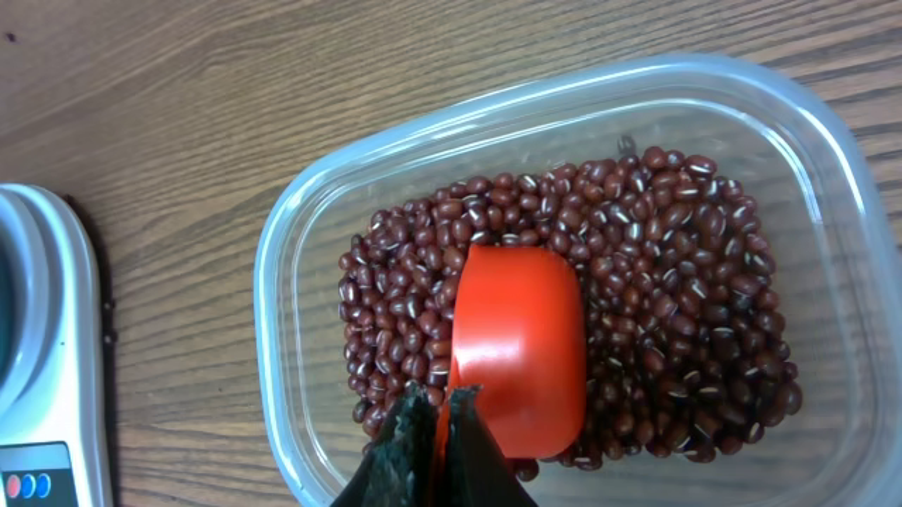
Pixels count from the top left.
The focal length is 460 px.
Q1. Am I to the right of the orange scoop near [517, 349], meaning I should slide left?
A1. no

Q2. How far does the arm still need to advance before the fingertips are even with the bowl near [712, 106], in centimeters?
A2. Estimated 4.1 cm.

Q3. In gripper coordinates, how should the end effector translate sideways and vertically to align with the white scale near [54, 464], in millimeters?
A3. Move the gripper 218 mm to the left and 141 mm down.

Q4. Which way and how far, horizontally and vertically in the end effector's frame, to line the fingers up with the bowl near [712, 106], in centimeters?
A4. In the end effector's frame, pointing the fingers straight at the bowl near [712, 106] calls for a shift of 6.3 cm to the right and 5.8 cm up.

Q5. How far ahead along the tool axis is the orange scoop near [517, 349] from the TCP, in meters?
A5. 0.023 m more.

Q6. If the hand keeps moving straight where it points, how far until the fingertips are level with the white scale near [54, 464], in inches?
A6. Approx. 4.2 in.

